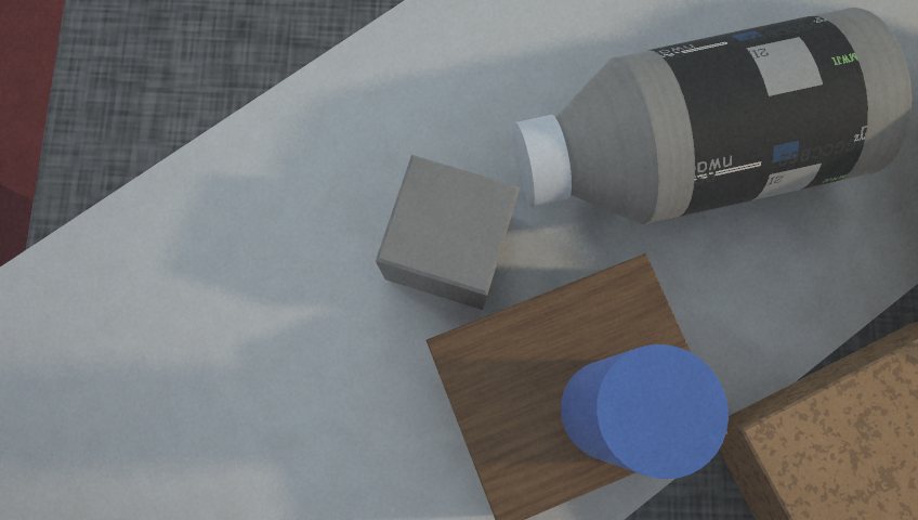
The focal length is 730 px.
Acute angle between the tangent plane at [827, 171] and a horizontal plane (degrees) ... 72°
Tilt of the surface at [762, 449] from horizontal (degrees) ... 1°
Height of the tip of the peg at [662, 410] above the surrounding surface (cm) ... 6.0 centimeters
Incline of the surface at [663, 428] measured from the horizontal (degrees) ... 0°
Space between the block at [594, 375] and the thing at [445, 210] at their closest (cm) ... 0.6 centimeters
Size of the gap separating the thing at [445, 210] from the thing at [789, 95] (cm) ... 0.4 centimeters
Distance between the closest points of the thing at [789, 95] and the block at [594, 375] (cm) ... 1.2 centimeters
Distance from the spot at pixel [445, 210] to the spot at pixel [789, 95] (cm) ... 11.6 centimeters
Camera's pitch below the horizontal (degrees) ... 79°
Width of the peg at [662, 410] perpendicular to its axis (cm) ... 3.2 centimeters
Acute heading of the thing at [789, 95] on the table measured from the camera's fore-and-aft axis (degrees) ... 75°
